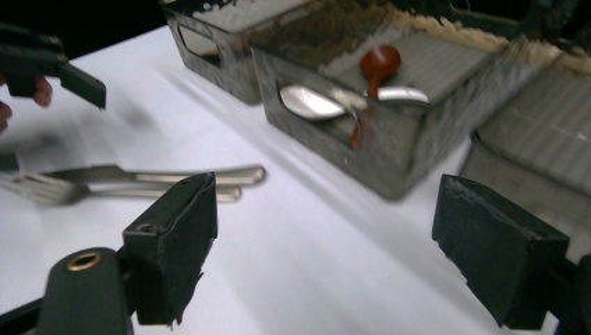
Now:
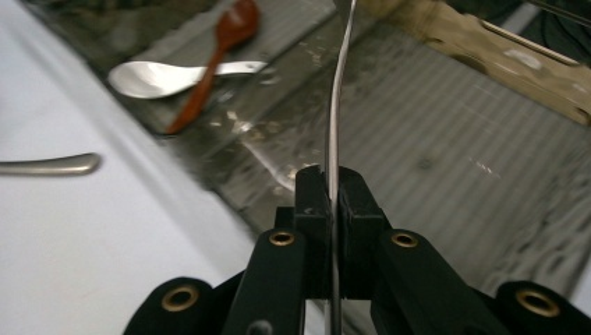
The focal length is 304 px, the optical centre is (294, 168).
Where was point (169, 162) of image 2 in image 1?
[340, 176]
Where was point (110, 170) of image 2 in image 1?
[276, 184]
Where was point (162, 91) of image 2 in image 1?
[320, 114]
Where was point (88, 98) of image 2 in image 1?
[243, 122]
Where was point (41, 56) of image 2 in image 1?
[194, 92]
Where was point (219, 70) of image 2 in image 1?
[381, 97]
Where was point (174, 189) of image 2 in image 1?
[353, 200]
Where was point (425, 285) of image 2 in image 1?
on the gripper
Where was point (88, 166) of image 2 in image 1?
[256, 177]
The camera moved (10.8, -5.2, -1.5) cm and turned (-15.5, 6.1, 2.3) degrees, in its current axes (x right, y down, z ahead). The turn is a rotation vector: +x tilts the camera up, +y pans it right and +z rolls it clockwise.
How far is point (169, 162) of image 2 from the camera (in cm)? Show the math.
In image 1: (340, 176)
Lens distortion: small
Without the rotation = (340, 176) rotated by (15.5, -6.1, -2.3) degrees = (307, 91)
Parallax in x = 307 - 169 = 138 px
Pixels from centre = 307 - 294 = 13 px
Depth = (focal length * move right - pixels from centre * move ahead) / parallax = (304 * 10.8 - 13 * (-1.5)) / 138 = (3283.2 - (-19.5)) / 138 = 3302.7 / 138 = 23.9 cm
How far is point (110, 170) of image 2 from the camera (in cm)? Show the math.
In image 1: (276, 184)
Lens distortion: small
Without the rotation = (276, 184) rotated by (15.5, -6.1, -2.3) degrees = (241, 102)
Parallax in x = 241 - 110 = 131 px
Pixels from centre = 241 - 294 = -53 px
Depth = (focal length * move right - pixels from centre * move ahead) / parallax = (304 * 10.8 - (-53) * (-1.5)) / 131 = (3283.2 - 79.5) / 131 = 3203.7 / 131 = 24.5 cm
